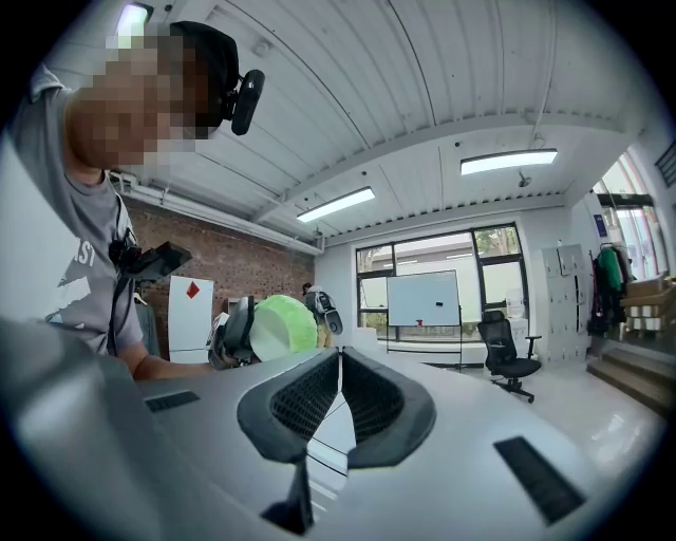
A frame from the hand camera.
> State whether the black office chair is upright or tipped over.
Upright
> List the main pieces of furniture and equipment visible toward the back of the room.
Whiteboard, office chair, lockers, white cabinet
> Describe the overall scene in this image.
A fisheye view shows a bright indoor workspace with a white corrugated ceiling, a brick wall and large windows. A person in a grey T-shirt and a dark cap stands on the left beside a pale work surface, near a rounded light green object. Dark gripper fingers are in the foreground, with a whiteboard and an office chair further back.
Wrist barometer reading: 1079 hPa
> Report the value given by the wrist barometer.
1079 hPa
> Is the cabbage at (282, 325) farther from the camera than pixel (283, 236), or is it the other way around?
Pixel (283, 236).
> Depth estimate for pixel (430, 176), please.
~6.0ft.
